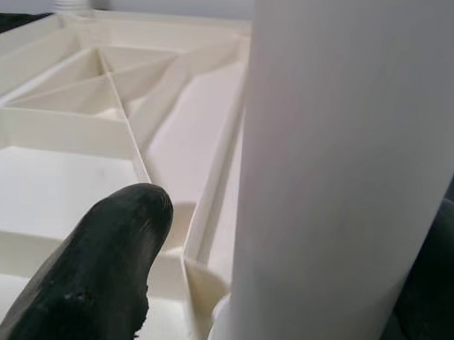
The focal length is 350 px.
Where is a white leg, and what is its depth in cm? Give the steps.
Position in the image: (321, 272)
Edge pixels: (244, 146), (452, 173)
Apparent span = sqrt((452 - 244)^2 + (173 - 146)^2) = 210 px
Real span ≈ 3.5 cm
Depth = focal length * real span / apparent span = 350 * 3.5 / 210 = 5.8 cm
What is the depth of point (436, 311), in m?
0.063
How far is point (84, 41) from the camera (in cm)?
44.9
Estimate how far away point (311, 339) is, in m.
0.070
